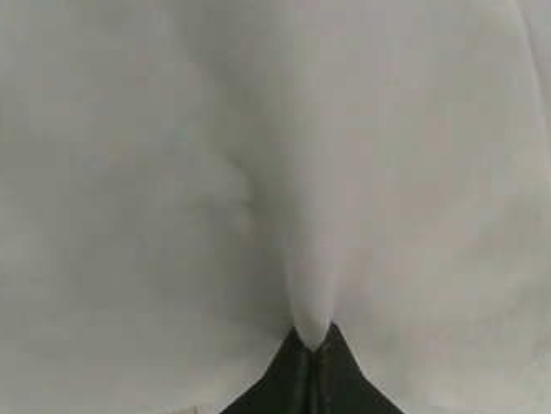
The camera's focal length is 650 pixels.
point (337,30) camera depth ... 113 millimeters
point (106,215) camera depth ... 134 millimeters
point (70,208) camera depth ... 133 millimeters
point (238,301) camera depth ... 145 millimeters
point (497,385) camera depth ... 161 millimeters
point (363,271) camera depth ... 140 millimeters
